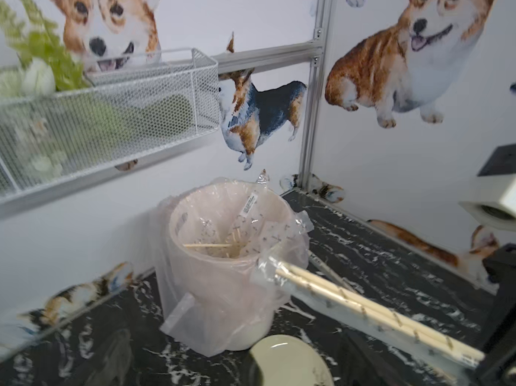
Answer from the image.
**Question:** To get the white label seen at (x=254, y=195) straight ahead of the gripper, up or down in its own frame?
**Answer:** Shift down.

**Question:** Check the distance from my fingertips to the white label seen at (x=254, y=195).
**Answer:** I estimate 35.6 centimetres.

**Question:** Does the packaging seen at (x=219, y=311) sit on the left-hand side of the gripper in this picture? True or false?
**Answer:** True.

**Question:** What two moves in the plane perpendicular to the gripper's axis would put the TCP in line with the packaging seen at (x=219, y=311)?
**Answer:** Shift 2.2 centimetres to the left and 18.5 centimetres down.

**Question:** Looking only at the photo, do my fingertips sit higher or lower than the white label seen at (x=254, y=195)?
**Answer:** In the photo, the fingertips appear lower than the white label seen at (x=254, y=195).

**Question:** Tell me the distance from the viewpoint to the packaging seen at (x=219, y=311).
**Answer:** Roughly 33.9 centimetres from the viewpoint.

